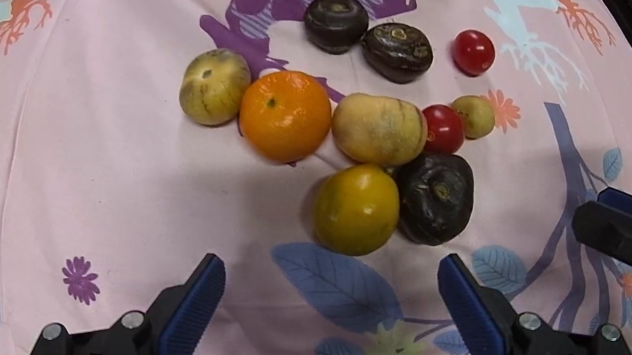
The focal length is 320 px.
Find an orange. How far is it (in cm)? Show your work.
Location: (283, 109)
Opposite edges: (239, 116), (331, 116)
Span in pixels = 331 - 239 = 92 px
True span ≈ 4.3 cm
Depth = focal length × true span / span in pixels = 320 × 4.3 / 92 = 15.0 cm
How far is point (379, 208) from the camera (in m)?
0.13
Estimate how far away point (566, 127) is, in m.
0.20
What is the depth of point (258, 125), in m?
0.14
